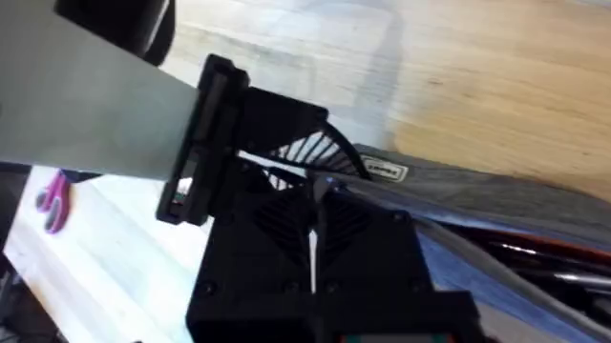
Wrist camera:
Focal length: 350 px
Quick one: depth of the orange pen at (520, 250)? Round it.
23 centimeters
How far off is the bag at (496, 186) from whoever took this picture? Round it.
25 centimeters
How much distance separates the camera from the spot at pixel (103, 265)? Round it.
50 centimeters
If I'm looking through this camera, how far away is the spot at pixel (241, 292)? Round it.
11 centimeters
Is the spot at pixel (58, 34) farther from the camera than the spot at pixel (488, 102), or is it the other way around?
the spot at pixel (488, 102)
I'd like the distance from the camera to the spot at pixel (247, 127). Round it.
22 centimeters
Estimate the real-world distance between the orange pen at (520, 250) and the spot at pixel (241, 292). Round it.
20 centimeters
